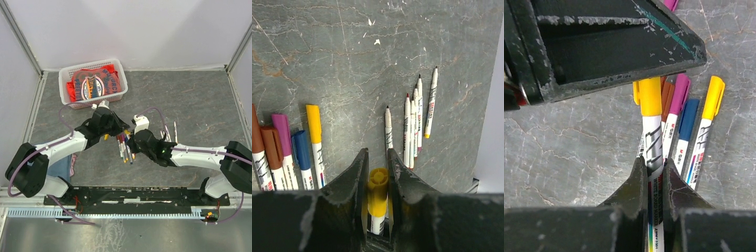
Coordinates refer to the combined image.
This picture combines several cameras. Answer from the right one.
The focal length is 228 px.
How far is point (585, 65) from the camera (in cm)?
8.4
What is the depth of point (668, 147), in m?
0.23
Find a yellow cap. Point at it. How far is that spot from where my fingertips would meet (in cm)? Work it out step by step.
Where the fingertips would meet: pixel (657, 165), depth ≈ 14.9 cm
Yellow cap: pixel (650, 95), depth ≈ 10.8 cm
Ahead = object depth - fingertip depth = 10.8 - 14.9 = -4.1 cm
Right of the fingertips ≈ -0.3 cm
Down from the fingertips ≈ -3.8 cm
Total distance = √(ahead² + right² + down²) = √((-4.1)² + (-0.3)² + (-3.8)²) = 5.6 cm
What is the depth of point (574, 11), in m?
0.08
